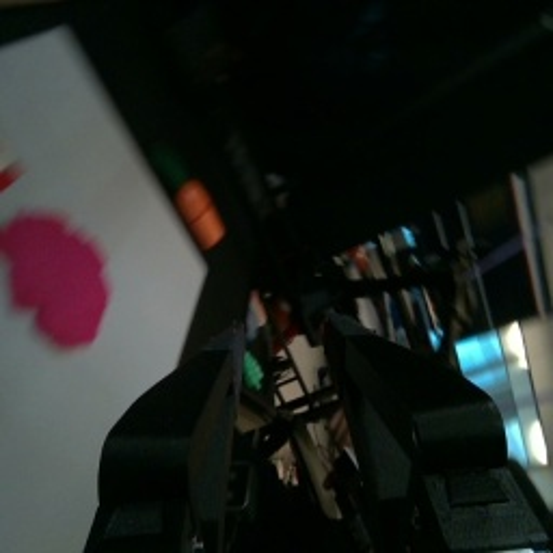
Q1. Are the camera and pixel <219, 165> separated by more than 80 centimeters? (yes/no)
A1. No.

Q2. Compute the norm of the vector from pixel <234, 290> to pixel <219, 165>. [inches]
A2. 4.0 inches.

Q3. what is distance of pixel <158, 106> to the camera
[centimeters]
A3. 28.0 centimeters.

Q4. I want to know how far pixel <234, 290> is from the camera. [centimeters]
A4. 37.1 centimeters.

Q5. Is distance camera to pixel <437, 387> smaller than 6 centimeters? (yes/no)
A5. No.

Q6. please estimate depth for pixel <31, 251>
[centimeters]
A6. 18.4 centimeters.

